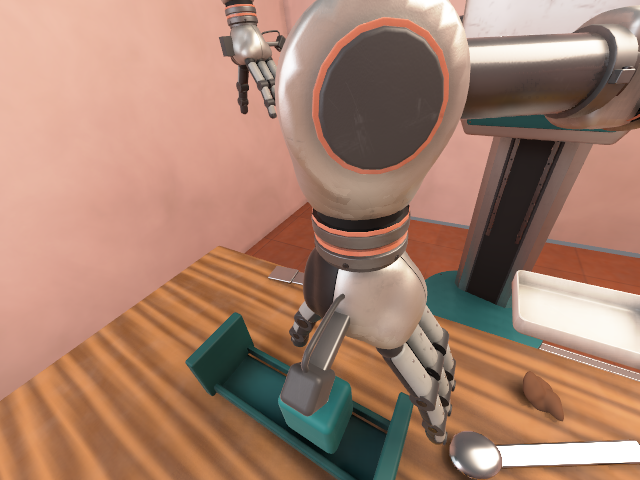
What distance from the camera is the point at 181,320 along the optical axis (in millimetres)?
514

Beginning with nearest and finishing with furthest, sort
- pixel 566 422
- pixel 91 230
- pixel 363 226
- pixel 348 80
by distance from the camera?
pixel 348 80, pixel 363 226, pixel 566 422, pixel 91 230

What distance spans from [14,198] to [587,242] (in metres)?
2.800

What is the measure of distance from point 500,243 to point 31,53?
1.697 metres

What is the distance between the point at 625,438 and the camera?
298 millimetres

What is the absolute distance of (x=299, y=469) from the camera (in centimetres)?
30.5

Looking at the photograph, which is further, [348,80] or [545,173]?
[545,173]

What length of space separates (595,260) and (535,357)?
167.7 cm

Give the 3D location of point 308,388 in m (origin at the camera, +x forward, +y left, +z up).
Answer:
(0.117, 0.005, -0.068)

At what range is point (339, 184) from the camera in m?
0.110

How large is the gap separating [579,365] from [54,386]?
0.819m

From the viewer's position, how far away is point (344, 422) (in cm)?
28.4

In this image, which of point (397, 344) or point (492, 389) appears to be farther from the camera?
point (492, 389)

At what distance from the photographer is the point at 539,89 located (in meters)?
0.168

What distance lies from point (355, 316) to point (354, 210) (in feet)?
0.232

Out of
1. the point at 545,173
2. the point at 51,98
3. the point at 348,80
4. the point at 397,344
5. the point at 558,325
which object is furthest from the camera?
the point at 51,98

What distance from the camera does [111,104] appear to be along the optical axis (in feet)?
3.448

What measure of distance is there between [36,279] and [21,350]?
27.9cm

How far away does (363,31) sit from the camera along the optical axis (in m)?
0.080

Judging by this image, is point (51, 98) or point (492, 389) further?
point (51, 98)

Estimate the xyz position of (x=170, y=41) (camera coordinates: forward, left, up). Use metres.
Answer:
(1.188, 0.694, 0.921)

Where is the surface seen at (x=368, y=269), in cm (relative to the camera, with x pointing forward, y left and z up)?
(14.9, -2.8, -1.7)

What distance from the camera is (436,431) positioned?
0.191 meters
